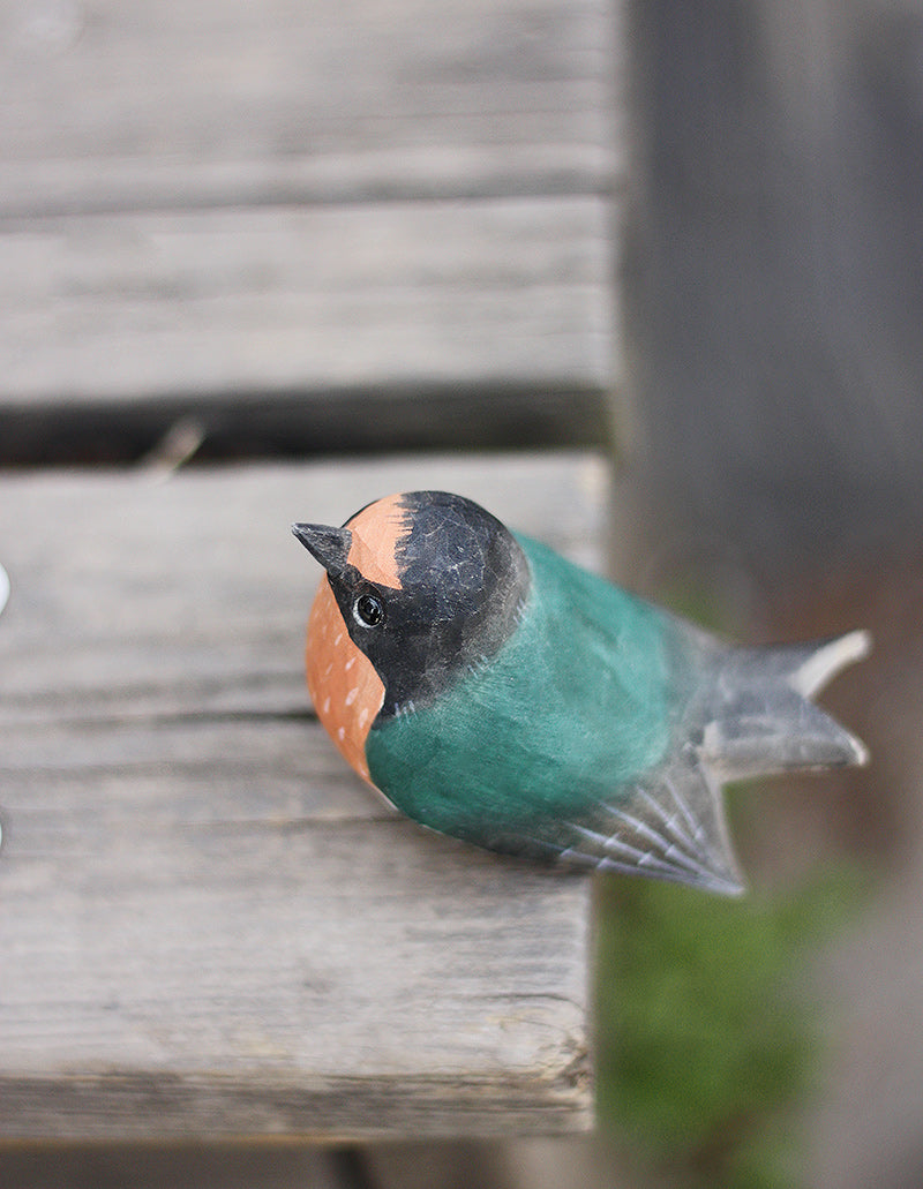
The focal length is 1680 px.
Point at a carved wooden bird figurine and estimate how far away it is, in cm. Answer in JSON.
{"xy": [549, 695], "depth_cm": 27.1}
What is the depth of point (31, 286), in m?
0.35
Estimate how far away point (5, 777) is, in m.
0.31
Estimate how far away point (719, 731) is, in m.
0.30
